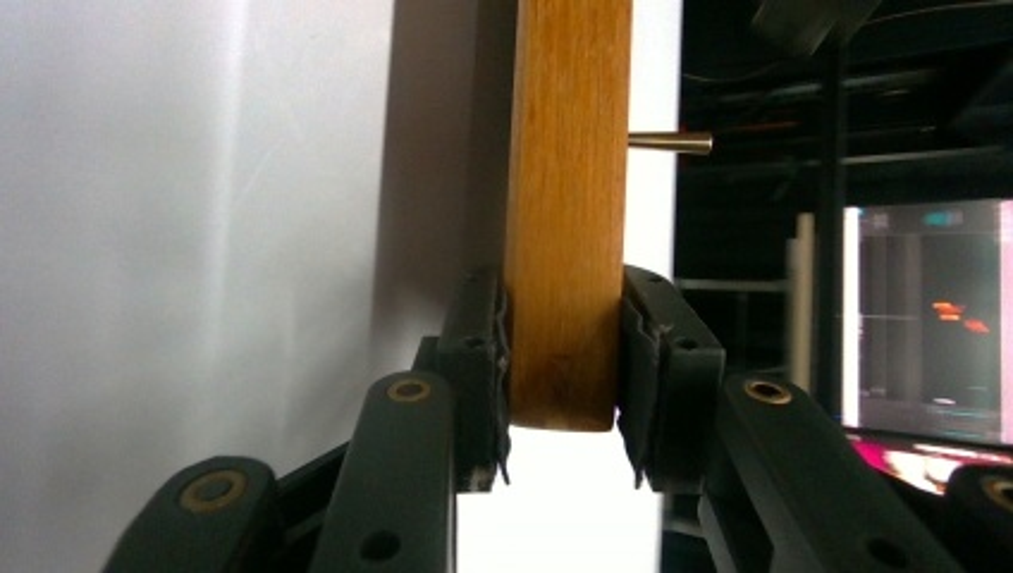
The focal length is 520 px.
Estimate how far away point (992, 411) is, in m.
1.409
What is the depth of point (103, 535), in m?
0.079
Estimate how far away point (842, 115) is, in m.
1.041
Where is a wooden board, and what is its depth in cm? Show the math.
Position in the image: (572, 68)
Edge pixels: (507, 211), (621, 216)
Size in the image = sqrt((621 - 507)^2 + (216 - 211)^2) = 114 px
True size ≈ 2.1 cm
Distance from the camera = focal length * true size / size in the image = 520 * 2.1 / 114 = 9.6 cm
